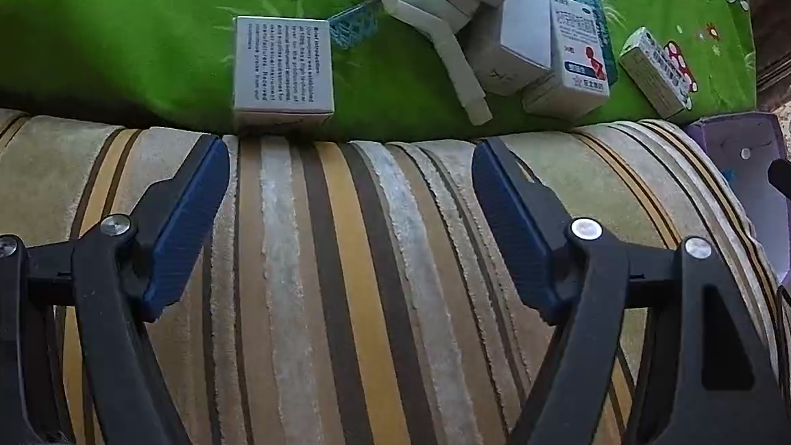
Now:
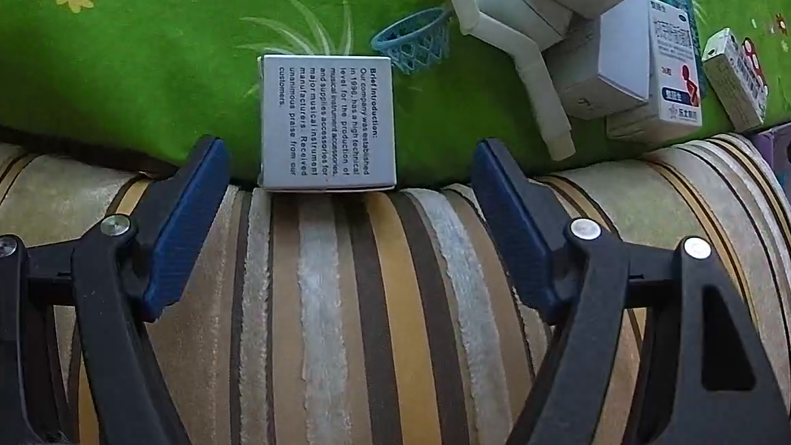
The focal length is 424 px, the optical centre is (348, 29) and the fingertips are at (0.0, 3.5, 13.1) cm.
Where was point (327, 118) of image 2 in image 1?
[282, 59]
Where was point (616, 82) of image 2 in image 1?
[518, 52]
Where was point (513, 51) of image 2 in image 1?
[429, 30]
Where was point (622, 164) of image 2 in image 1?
[548, 136]
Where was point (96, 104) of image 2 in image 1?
[102, 64]
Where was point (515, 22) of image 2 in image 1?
[431, 8]
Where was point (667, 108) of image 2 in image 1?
[571, 78]
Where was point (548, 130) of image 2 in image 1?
[465, 97]
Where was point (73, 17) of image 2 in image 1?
out of view
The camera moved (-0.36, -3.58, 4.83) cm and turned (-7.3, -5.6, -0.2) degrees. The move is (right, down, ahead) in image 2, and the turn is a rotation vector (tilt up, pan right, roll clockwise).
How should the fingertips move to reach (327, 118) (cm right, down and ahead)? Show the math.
Same point in image 1: (282, 59)
Lens distortion: small
Corrected for the turn = (282, 59) rotated by (7.3, 5.6, 0.2) degrees = (324, 5)
Shift in y = 5 - 118 = -113 px
Pixels from centre = 5 - 29 = -24 px
Depth = (focal length · move down - pixels from centre · move ahead) / shift = (424 · (-3.58) - (-24) · 4.83) / (-113) = (-1517.92 - (-115.92)) / (-113) = -1402 / (-113) = 12.4 cm
Right of the camera = (x - centre x) · depth / focal length = (327 - 348) · 12.4 / 424 = -0.6 cm
Down from the camera = (y - centre y) · depth / focal length = (118 - 29) · 12.4 / 424 = 2.6 cm
From the fingertips = (right, down, depth) - fingertips = (-0.6, 2.6, 12.4) - (0.0, 3.5, 13.1) = (-0.6, -0.9, -0.7) cm
Would the fingertips close on that exact spot? yes
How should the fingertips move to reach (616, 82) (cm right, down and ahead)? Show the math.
Same point in image 1: (518, 52)
Lens distortion: too large to triangulate
Depth ≈ 15.0 cm
Right of the camera ≈ 11.2 cm
Down from the camera ≈ 2.2 cm
From the fingertips = (right, down, depth) - fingertips = (11.2, 2.2, 15.0) - (0.0, 3.5, 13.1) = (11.2, -1.3, 1.9) cm
Would the fingertips close on that exact spot? no
